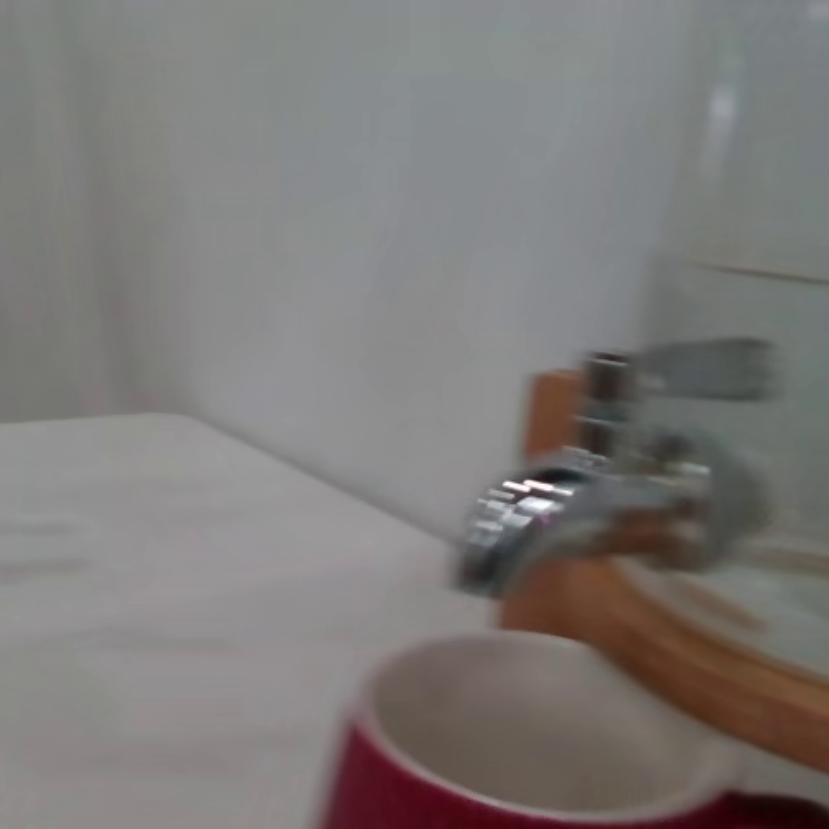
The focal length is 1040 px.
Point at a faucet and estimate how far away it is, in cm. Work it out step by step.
Location: (632, 482)
Edges: (602, 352), (624, 551)
Span in pixels = √((624 - 602)² + (551 - 352)²) = 200 px
Physical span ≈ 4.4 cm
Distance = focal length · physical span / span in pixels = 1040 · 4.4 / 200 = 22.9 cm
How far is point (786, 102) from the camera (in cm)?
25.5
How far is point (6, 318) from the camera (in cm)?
113.6
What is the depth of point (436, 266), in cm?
56.5
